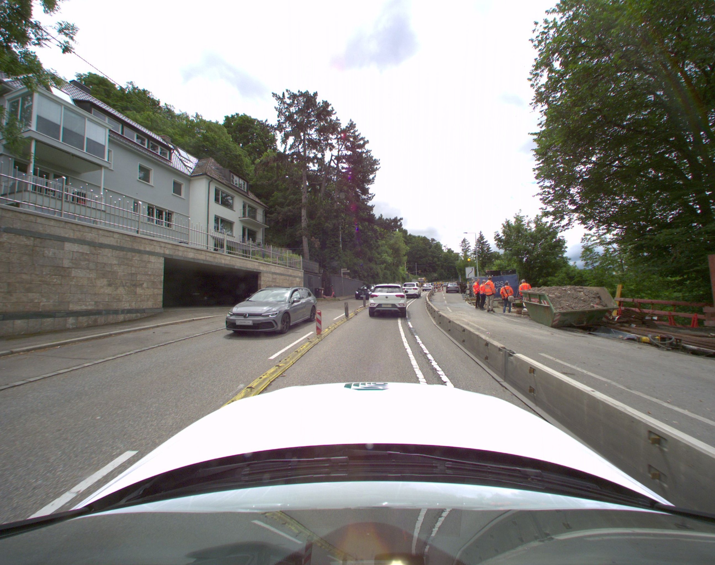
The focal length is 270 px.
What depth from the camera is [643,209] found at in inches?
448

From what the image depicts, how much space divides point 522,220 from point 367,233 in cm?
2025

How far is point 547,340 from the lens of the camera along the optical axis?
287 inches

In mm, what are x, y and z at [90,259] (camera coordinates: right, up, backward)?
(-8740, 668, -8595)

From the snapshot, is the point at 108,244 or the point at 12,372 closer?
the point at 12,372

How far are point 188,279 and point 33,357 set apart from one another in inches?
662

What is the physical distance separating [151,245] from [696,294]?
20274mm

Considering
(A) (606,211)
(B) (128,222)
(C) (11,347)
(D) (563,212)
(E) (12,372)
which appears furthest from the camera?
(B) (128,222)

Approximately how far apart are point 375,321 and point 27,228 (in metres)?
10.7

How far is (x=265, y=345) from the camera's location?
6639 millimetres

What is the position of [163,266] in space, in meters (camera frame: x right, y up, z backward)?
(-8.12, 0.58, -10.93)

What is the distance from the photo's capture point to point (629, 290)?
1753 centimetres

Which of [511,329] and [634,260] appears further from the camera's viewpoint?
[634,260]

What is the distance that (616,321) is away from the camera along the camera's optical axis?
9.29 metres

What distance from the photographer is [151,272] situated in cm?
1044

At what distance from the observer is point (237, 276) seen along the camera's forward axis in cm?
2070

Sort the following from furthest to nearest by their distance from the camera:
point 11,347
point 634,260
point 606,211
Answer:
point 606,211
point 634,260
point 11,347

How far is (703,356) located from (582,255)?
13.1 m

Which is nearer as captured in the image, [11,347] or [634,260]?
[11,347]

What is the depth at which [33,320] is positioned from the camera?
725cm

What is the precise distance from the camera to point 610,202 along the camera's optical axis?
14.5 metres

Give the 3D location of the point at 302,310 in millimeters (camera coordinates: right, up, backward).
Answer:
(-2195, -1067, -9800)

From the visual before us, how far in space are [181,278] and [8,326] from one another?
46.2ft
